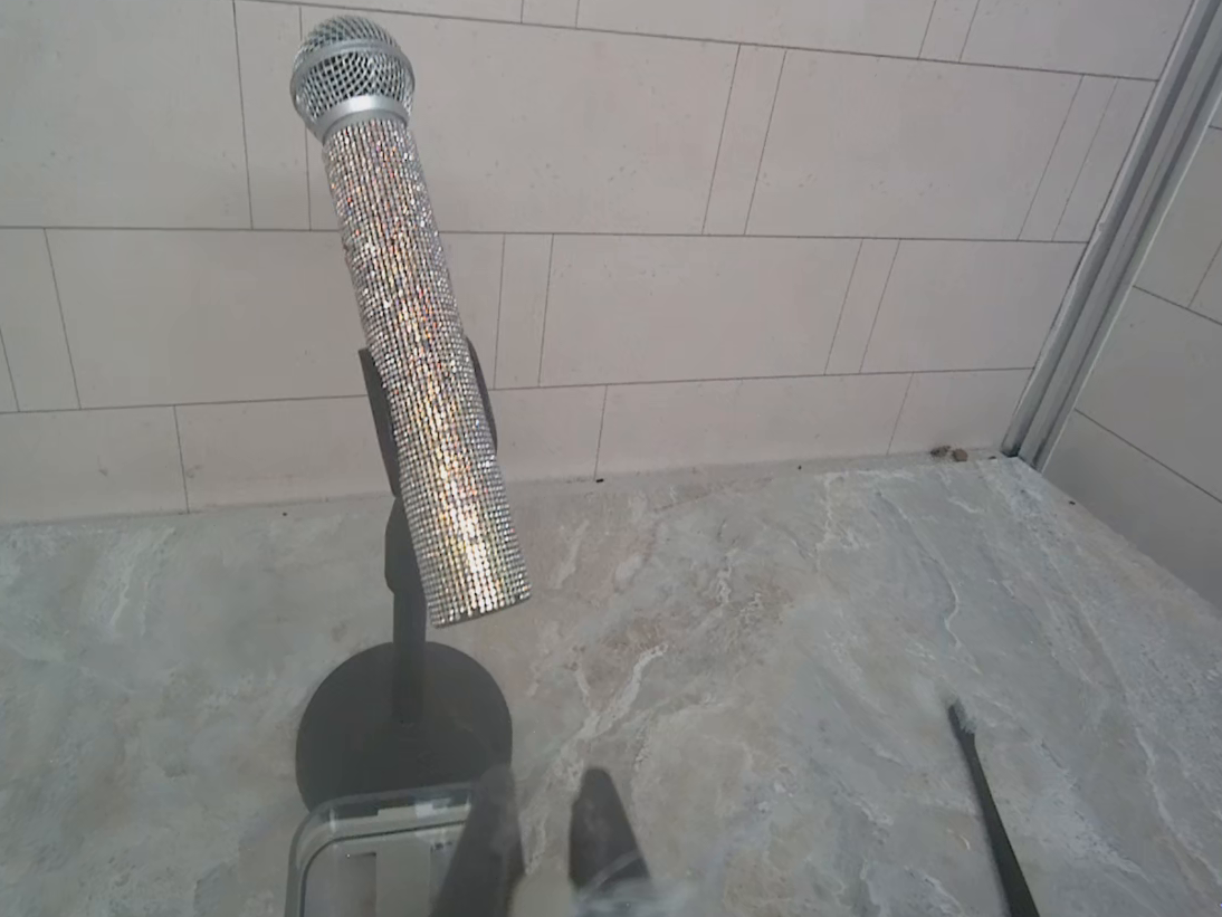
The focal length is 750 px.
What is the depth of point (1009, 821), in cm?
39.4
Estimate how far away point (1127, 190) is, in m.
0.637
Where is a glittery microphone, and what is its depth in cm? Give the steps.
Pixel: (350, 83)
Endpoints: (335, 18), (492, 611)
Apparent size = √((492 - 335)² + (611 - 18)²) = 613 px
Physical size ≈ 21.6 cm
Depth = focal length × physical size / apparent size = 750 × 21.6 / 613 = 26.4 cm
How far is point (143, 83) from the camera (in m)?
0.431
